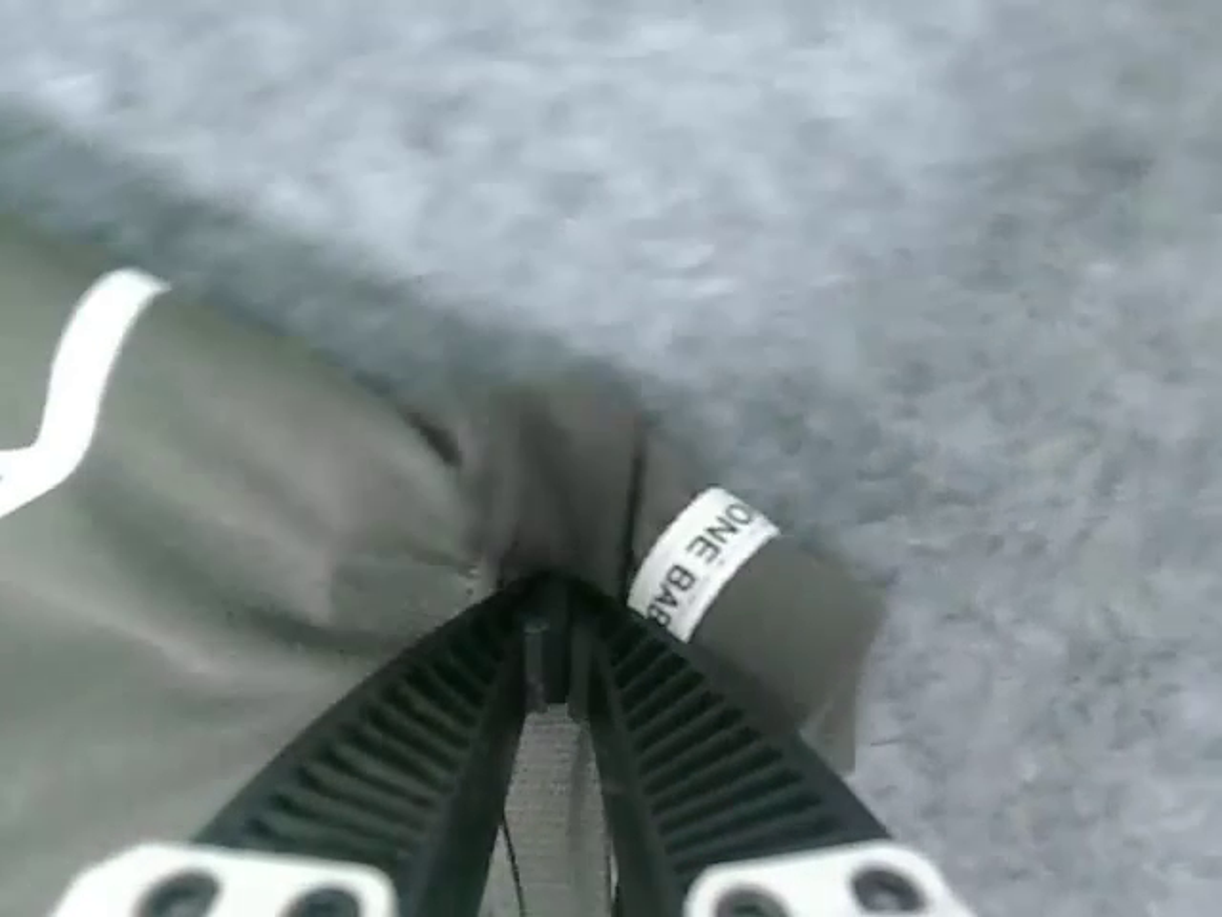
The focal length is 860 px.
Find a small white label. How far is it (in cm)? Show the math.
Position in the image: (695, 558)
Opposite edges: (663, 531), (725, 584)
Span in pixels = √((725 - 663)² + (584 - 531)²) = 82 px
Real span ≈ 1.1 cm
Depth = focal length × real span / span in pixels = 860 × 1.1 / 82 = 11.5 cm
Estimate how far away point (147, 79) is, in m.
0.107
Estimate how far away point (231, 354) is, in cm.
11.4
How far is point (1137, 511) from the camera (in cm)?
12.5
